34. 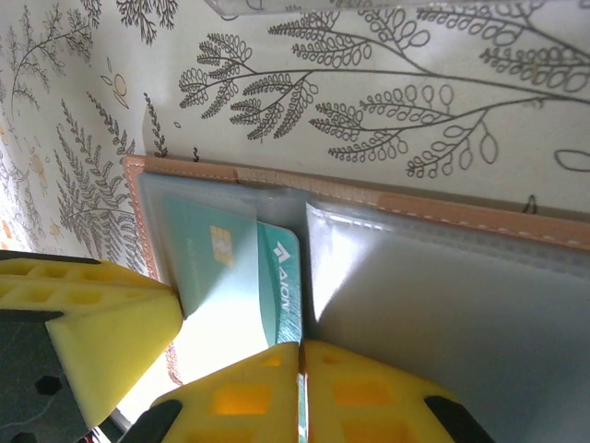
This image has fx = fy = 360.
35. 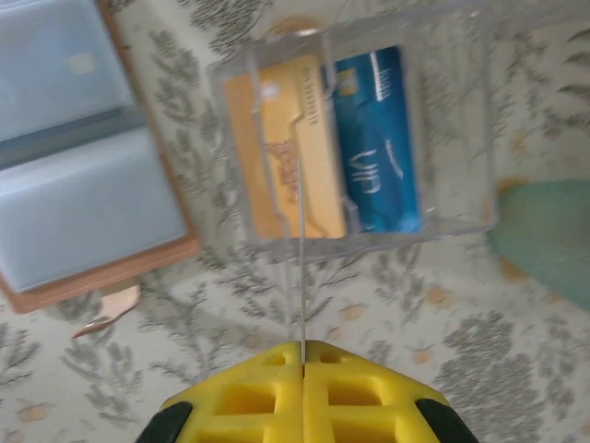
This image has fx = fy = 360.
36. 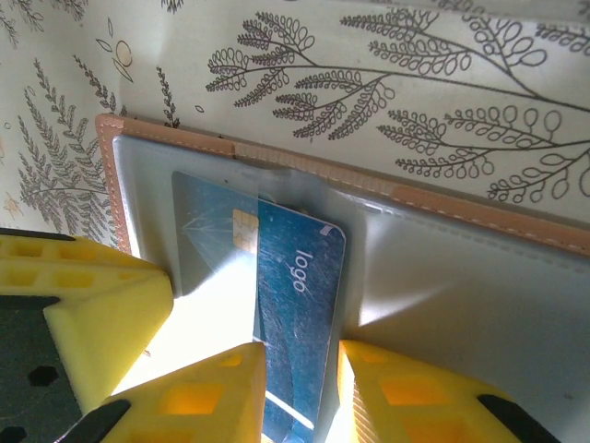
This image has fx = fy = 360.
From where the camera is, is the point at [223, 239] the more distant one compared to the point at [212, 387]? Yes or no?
Yes
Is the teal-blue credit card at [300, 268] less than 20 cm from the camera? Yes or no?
Yes
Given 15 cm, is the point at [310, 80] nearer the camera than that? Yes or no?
Yes
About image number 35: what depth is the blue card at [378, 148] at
17.0 cm
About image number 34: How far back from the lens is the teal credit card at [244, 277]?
10.3 cm
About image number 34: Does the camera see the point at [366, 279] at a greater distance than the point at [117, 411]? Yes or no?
No
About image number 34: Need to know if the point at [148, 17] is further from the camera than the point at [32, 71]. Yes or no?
No
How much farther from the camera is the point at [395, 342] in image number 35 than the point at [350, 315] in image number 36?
16.4 cm
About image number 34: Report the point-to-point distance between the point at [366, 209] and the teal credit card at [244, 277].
4.4 cm
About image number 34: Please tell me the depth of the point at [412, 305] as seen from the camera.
7.3 cm
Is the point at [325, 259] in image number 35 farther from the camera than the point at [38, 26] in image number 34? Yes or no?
Yes
